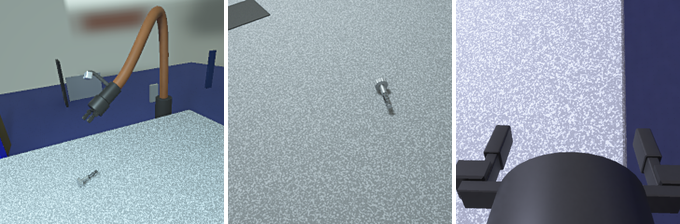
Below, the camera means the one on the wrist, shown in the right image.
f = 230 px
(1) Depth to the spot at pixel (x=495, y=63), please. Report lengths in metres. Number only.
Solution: 0.300
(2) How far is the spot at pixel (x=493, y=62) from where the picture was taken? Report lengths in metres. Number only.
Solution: 0.301
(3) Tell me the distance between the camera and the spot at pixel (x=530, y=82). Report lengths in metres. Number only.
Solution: 0.273
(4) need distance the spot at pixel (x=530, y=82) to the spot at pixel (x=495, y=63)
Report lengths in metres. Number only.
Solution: 0.062
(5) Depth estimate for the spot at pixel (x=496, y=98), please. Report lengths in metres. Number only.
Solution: 0.279
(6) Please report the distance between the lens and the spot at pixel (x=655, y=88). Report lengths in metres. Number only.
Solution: 0.986
